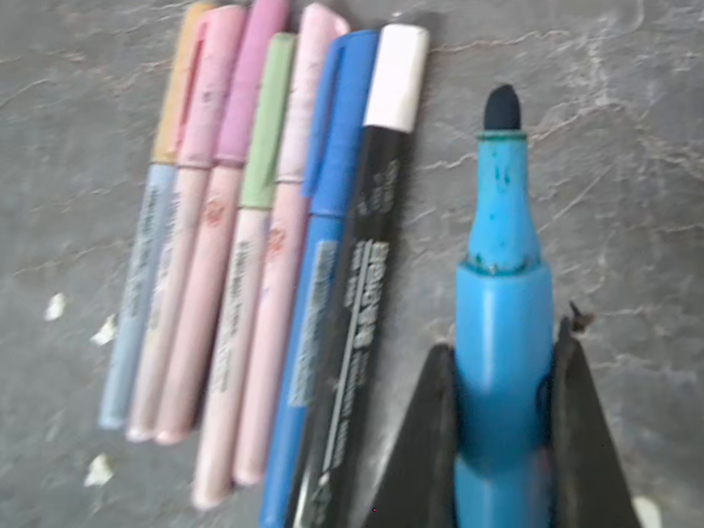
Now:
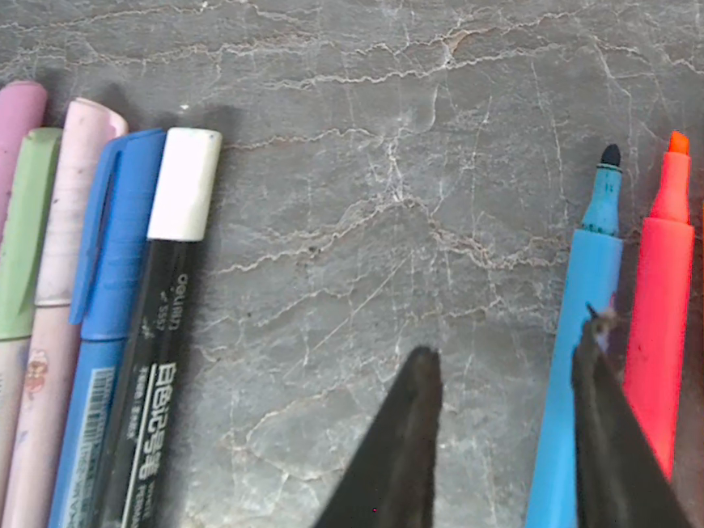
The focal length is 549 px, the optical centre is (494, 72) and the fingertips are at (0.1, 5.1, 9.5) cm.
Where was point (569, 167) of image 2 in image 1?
out of view
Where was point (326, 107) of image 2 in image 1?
[527, 9]
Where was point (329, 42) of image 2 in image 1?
out of view
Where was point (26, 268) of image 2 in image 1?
[270, 148]
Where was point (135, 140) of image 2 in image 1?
[356, 37]
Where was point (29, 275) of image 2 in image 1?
[272, 154]
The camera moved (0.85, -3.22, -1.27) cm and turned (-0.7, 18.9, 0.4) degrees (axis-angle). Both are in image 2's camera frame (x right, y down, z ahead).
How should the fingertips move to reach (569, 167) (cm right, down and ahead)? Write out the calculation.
In image 1: out of view, so can't triangulate
Depth by eye: about 17.9 cm
Right of the camera: about 2.4 cm
Down from the camera: about 2.9 cm
From the fingertips = (right, down, depth) - fingertips = (2.4, 2.9, 17.9) - (0.1, 5.1, 9.5) = (2.3, -2.2, 8.4) cm
Between the fingers? no
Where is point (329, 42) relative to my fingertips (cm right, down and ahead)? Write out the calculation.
In image 1: out of view, so can't triangulate
Depth by eye: about 19.3 cm
Right of the camera = (x - centre x) * depth / focal length = (329 - 494) * 19.3 / 549 = -5.8 cm
Down from the camera = (y - centre y) * depth / focal length = (42 - 72) * 19.3 / 549 = -1.1 cm
From the fingertips = (right, down, depth) - fingertips = (-5.8, -1.1, 19.3) - (0.1, 5.1, 9.5) = (-5.9, -6.2, 9.8) cm
Between the fingers? no
